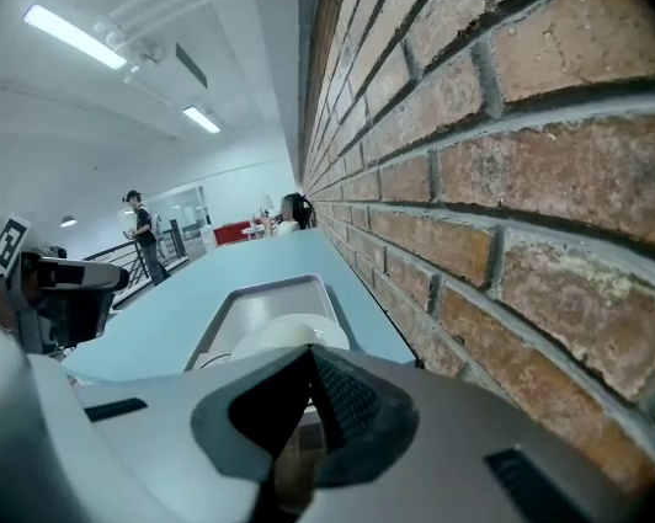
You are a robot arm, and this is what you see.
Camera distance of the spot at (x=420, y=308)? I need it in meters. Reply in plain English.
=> The spot at (x=420, y=308) sits about 0.21 m away.
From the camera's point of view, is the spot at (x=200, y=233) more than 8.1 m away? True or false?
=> false
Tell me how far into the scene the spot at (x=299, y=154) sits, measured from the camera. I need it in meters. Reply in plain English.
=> Approximately 1.66 m.
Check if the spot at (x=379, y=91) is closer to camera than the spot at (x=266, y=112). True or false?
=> true
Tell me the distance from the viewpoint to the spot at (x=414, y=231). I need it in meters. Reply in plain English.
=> About 0.20 m from the camera.
